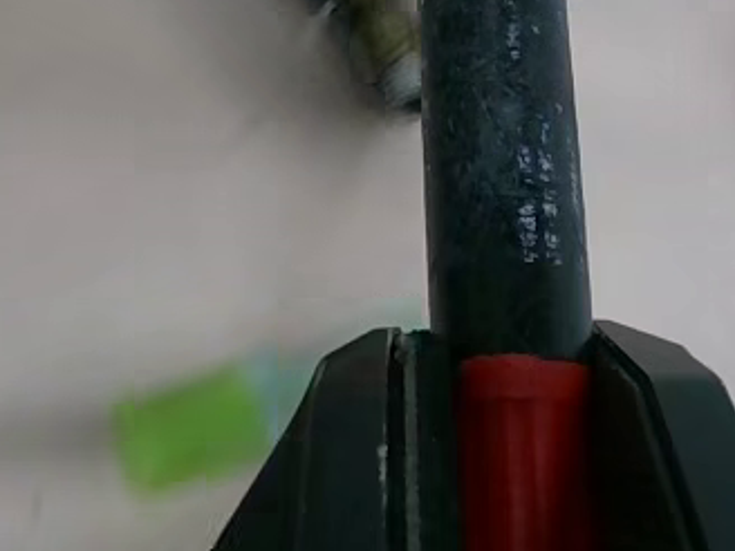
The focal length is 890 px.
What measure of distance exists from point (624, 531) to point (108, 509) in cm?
16.6

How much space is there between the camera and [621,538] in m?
0.075

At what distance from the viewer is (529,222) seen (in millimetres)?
91

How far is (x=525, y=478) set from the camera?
0.079m

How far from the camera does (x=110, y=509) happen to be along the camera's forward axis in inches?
8.42

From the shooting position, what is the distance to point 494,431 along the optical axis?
8.1cm

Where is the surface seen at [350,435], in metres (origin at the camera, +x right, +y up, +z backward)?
(-0.001, -0.013, -0.072)

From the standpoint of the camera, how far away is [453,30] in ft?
0.327

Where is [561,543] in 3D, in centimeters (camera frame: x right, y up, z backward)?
(1.7, -2.4, -7.8)

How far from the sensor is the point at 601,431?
8.3 centimetres

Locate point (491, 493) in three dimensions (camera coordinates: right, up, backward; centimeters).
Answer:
(1.1, -2.0, -7.9)

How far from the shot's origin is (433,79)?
101 millimetres

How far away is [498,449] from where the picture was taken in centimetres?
8.0
